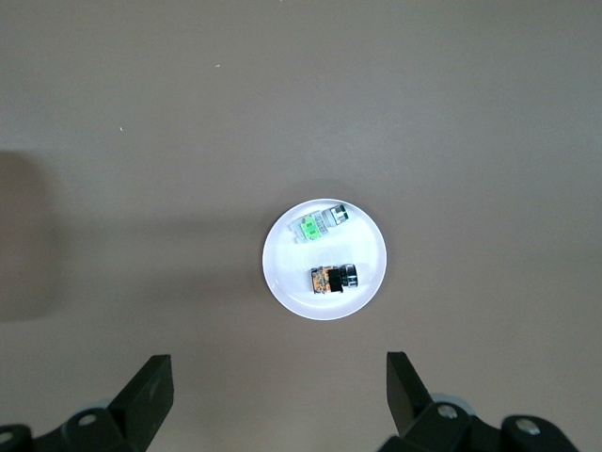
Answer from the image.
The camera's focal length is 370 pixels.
Which sits further from the lens, pixel <112, 65> or pixel <348, 415>? pixel <348, 415>
What distance separates pixel <110, 137> from the camera (cm)? Leave out the unit. 52.6
Tell me the distance from the camera to pixel <167, 438>. [cm] Leave out the unit. 59.2
Can you tell how far pixel <403, 250> is from the camera (cm)? Leave out the unit. 55.8
Judging from the image, how far is pixel <403, 250> from pixel <252, 83> (cm)? Leave out the unit. 33.2
How far off is pixel <499, 238> from pixel <348, 415> (cm)? Leave out the unit. 37.3
Please report the distance between the lens and pixel <499, 238>. [cm] Leave out the unit. 55.9
How far is pixel <252, 83> from me, looking through this camera (cm)? Leave out the unit. 52.0
